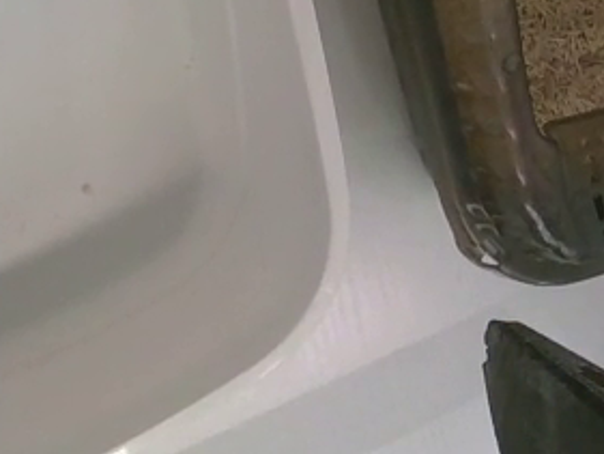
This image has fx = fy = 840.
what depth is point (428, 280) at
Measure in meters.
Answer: I'd estimate 0.412 m.
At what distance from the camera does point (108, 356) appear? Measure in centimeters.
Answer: Point (108, 356) sits about 32.4 cm away.
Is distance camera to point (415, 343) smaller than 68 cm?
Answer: yes
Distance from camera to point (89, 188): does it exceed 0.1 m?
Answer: yes
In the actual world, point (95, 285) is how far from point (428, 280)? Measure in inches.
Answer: Close to 6.4 in.
